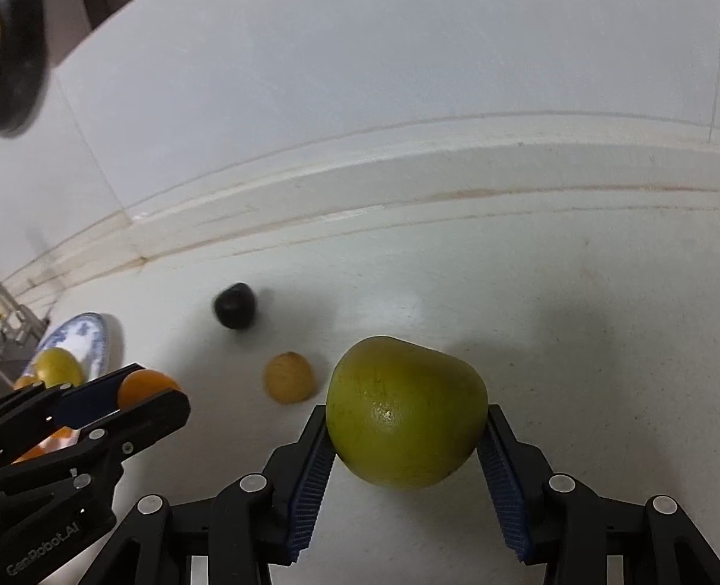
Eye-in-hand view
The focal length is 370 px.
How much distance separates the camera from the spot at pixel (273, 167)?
Around 28.8 centimeters.
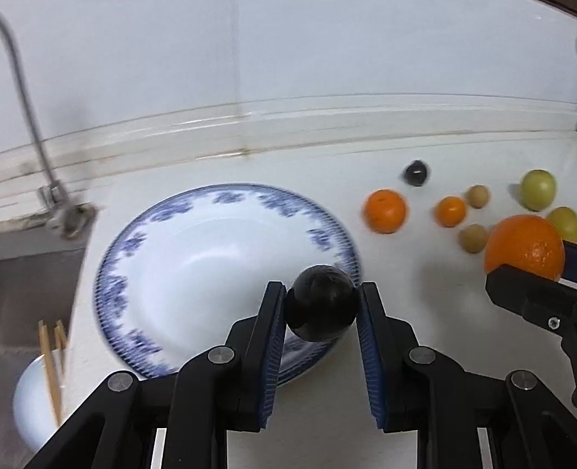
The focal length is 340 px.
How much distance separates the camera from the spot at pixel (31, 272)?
Around 29.3 centimeters.
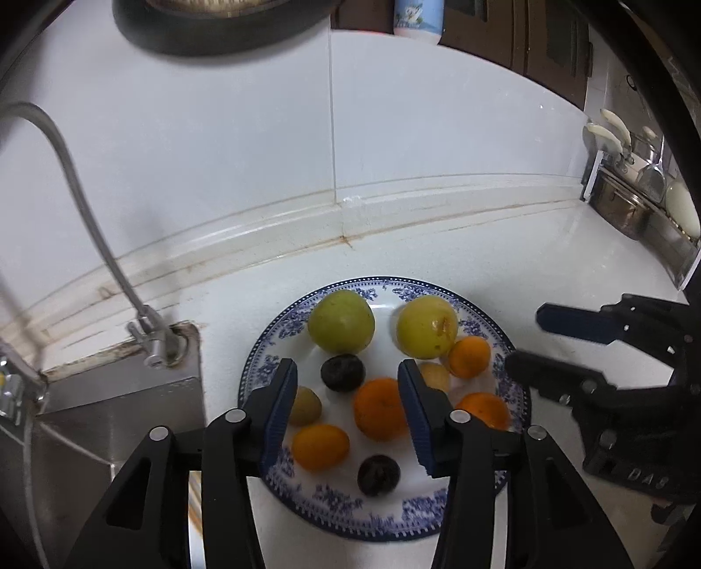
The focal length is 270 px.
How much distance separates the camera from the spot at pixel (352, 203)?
Around 30.1 centimeters.
